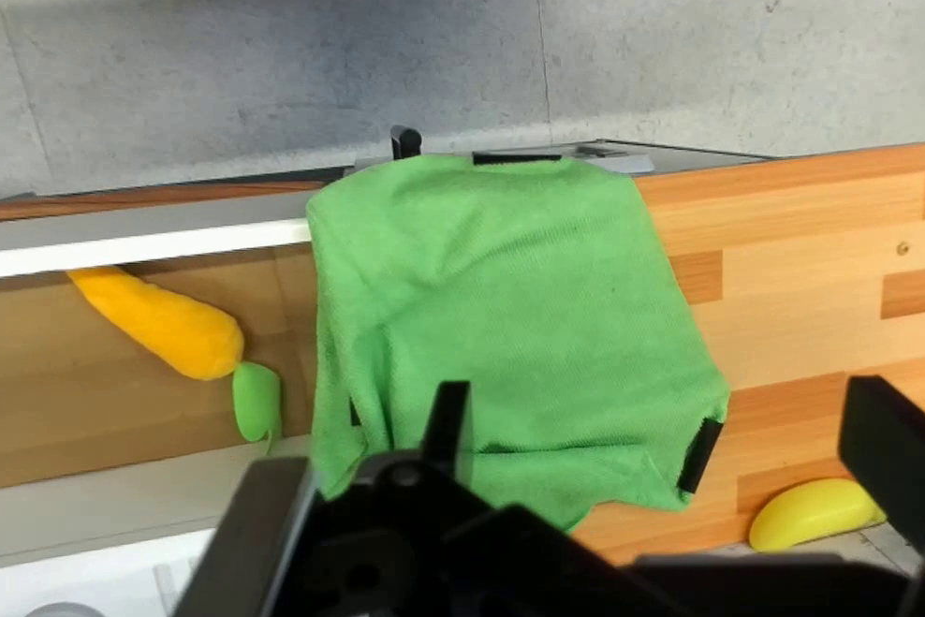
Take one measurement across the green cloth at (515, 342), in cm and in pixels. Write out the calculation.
Real span ≈ 22.2 cm
Endpoints: (317, 346), (703, 339)
Span in pixels = √((703 - 317)² + (346 - 339)²) = 386 px
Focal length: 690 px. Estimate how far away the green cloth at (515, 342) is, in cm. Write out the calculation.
Distance = focal length × real span / span in pixels = 690 × 22.2 / 386 = 39.7 cm
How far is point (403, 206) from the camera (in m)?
0.35
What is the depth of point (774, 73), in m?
0.98
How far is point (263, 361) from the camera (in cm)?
44.3
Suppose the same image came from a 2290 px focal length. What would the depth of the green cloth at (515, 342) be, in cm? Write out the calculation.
Distance = focal length × real span / span in pixels = 2290 × 22.2 / 386 = 131.7 cm
